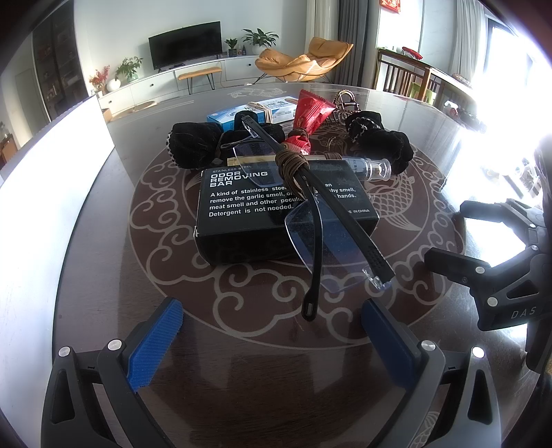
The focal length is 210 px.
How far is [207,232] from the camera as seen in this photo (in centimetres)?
10.4

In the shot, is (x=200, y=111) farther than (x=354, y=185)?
Yes

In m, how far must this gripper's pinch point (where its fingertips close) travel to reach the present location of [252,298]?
0.015

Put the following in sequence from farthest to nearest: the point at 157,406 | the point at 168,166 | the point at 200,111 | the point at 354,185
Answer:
the point at 200,111
the point at 168,166
the point at 354,185
the point at 157,406

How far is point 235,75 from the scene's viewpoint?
1.877 meters

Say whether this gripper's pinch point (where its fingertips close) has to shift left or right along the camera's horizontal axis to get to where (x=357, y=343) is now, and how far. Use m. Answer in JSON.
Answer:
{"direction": "right", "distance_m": 0.050}

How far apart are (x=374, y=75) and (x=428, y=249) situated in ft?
9.053

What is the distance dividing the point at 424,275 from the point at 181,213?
0.629 feet

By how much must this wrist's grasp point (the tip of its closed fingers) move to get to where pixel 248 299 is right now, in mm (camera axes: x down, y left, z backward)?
(0, 11, 12)

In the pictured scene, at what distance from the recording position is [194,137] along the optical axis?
0.153m

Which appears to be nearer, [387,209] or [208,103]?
[387,209]

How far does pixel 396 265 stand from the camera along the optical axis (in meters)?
0.129

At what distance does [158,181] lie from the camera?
0.182m

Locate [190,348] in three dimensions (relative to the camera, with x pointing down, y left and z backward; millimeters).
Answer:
(61, 44, -102)

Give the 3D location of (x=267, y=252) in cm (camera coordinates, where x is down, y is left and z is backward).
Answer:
(0.7, 0.1, -12.3)

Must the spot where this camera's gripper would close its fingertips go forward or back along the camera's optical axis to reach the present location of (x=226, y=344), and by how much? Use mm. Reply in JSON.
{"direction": "back", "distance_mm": 26}

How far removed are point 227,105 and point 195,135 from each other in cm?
19.1

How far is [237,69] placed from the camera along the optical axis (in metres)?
1.831

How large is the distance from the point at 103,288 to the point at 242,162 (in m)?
0.139

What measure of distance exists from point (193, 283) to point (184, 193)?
0.277 feet

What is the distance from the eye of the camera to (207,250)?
114 millimetres

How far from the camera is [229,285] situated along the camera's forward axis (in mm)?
123

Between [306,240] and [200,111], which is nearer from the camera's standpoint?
[306,240]

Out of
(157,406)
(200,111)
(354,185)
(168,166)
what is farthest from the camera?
(200,111)

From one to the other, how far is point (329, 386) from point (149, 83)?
2.899 m

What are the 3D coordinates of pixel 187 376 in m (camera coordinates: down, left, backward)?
(0.075, 0.045, -0.093)

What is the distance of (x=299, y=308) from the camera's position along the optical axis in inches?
4.54
